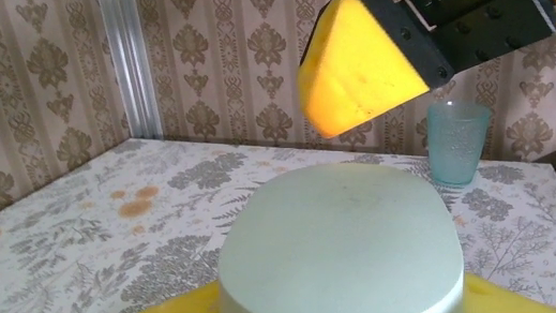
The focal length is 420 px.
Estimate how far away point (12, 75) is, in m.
0.55
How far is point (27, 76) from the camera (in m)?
0.57
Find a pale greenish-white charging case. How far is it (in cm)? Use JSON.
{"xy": [342, 255], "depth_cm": 6.2}
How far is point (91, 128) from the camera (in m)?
0.69
